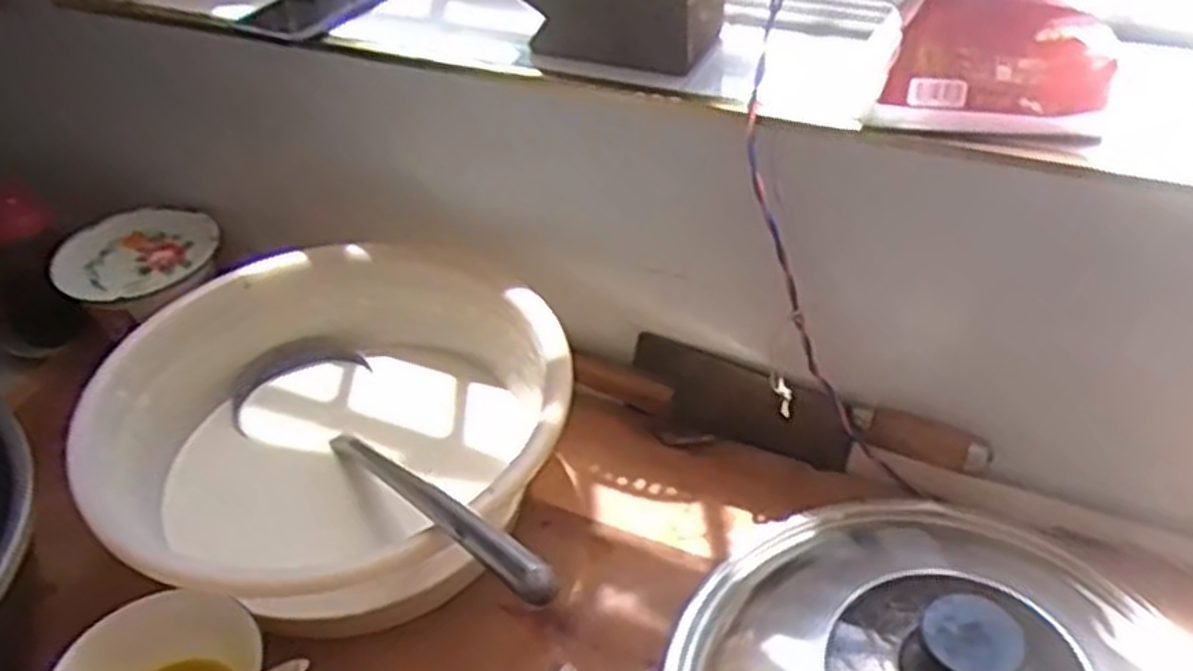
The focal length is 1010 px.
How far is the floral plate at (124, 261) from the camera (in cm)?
98.5
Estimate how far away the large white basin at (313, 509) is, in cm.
78.3
